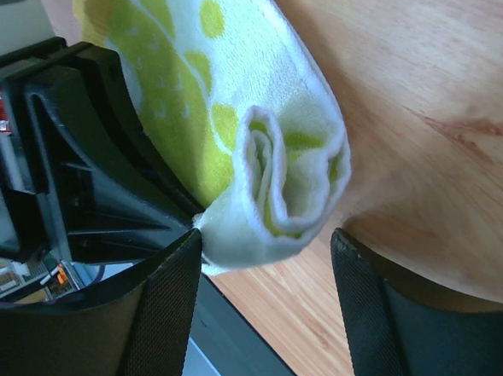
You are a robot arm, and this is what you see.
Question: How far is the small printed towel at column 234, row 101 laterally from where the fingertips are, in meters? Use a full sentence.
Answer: The lateral shift required before the jaws line up with the small printed towel at column 234, row 101 is 0.014 meters left.

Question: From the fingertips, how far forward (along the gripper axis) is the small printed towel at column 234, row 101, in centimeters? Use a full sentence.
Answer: Depth-wise, along the approach, the small printed towel at column 234, row 101 lies in front of the fingers by 4.0 centimeters.

